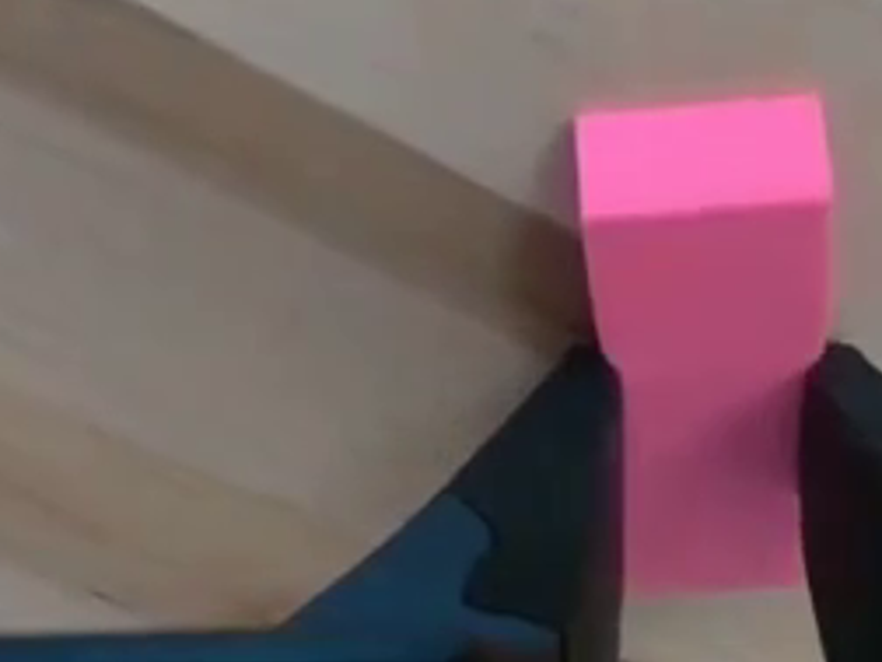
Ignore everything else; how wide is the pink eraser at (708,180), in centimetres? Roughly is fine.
approx. 2 centimetres

